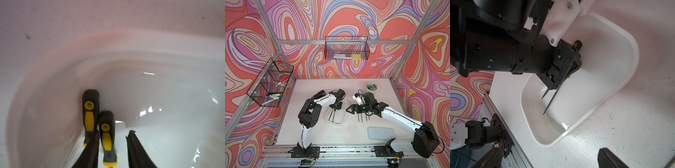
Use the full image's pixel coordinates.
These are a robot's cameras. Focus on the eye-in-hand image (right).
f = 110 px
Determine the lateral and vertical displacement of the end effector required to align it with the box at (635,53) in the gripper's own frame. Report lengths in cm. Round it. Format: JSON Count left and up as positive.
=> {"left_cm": -11, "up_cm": 7}
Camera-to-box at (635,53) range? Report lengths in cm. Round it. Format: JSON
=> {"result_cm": 14}
